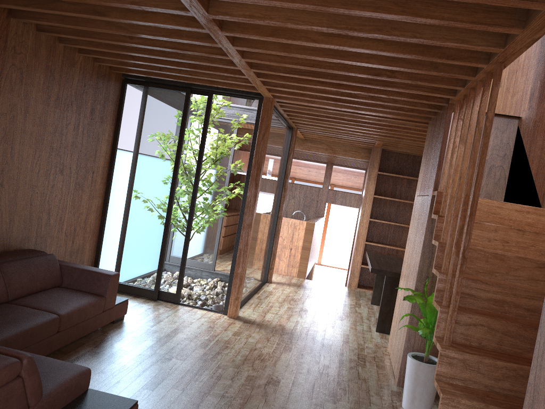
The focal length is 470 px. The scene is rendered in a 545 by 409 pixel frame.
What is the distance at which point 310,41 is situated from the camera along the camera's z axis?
2794mm

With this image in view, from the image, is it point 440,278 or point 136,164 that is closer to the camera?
point 440,278

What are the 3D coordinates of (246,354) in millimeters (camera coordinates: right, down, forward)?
(-280, 1227, 3937)

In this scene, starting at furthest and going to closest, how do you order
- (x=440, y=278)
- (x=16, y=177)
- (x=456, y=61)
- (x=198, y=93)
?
(x=198, y=93) > (x=16, y=177) > (x=440, y=278) > (x=456, y=61)

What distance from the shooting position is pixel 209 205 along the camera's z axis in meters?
6.03

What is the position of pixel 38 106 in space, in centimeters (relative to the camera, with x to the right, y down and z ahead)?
(-196, -82, 383)

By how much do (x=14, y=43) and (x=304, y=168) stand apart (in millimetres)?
7231

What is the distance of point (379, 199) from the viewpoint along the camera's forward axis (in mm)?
7881

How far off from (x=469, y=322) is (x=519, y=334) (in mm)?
279

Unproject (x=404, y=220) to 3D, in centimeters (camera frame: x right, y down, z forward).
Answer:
(207, 22, 783)

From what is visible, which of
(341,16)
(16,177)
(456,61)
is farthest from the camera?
(16,177)

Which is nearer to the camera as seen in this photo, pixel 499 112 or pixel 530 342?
pixel 530 342

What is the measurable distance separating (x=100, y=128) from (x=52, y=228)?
3.73 feet

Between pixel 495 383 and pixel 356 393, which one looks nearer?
pixel 495 383

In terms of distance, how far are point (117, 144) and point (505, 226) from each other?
386cm

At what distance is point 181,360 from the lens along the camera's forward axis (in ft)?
11.7

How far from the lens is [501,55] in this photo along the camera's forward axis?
2.46 m

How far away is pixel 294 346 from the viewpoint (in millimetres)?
4325

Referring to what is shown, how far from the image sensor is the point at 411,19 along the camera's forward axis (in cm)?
219

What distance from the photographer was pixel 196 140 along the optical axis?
5.00 metres

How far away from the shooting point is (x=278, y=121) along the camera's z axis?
5.72 meters

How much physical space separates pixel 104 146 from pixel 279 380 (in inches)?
118

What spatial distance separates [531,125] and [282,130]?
2.96 metres
